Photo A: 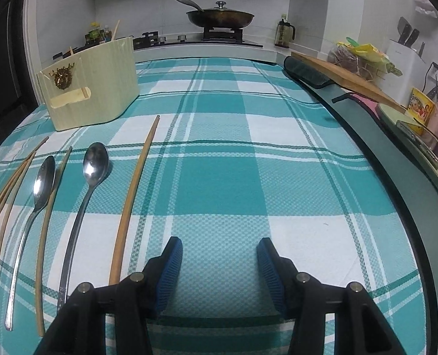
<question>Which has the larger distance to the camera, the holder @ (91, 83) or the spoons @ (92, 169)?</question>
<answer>The holder sits farther back.</answer>
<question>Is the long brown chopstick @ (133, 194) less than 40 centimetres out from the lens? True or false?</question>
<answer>true</answer>
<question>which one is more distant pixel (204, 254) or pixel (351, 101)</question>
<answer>Pixel (351, 101) lies farther out.</answer>
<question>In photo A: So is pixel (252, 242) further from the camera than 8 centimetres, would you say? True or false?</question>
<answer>true</answer>
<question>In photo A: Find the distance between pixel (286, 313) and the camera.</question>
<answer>5.9 centimetres from the camera.</answer>
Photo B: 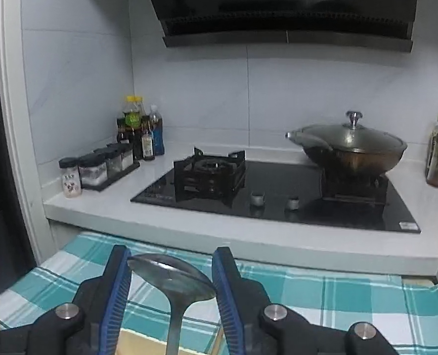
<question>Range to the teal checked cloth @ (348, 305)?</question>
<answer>The teal checked cloth @ (348, 305) sits about 48.9 centimetres away.</answer>
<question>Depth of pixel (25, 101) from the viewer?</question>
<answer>Close to 65.9 centimetres.</answer>
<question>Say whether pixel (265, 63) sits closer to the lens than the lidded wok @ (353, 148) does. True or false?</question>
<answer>false</answer>
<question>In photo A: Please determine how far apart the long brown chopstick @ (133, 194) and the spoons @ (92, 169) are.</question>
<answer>It's about 5.4 centimetres.</answer>
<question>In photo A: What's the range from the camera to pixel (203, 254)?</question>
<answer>11.9 centimetres.</answer>
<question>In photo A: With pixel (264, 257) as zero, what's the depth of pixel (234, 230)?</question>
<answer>About 3.0 centimetres further away.</answer>
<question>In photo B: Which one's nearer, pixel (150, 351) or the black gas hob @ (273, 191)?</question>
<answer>Pixel (150, 351) is nearer the lens.</answer>
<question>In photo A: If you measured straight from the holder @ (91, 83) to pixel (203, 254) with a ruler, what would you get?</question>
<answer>About 26.5 centimetres apart.</answer>
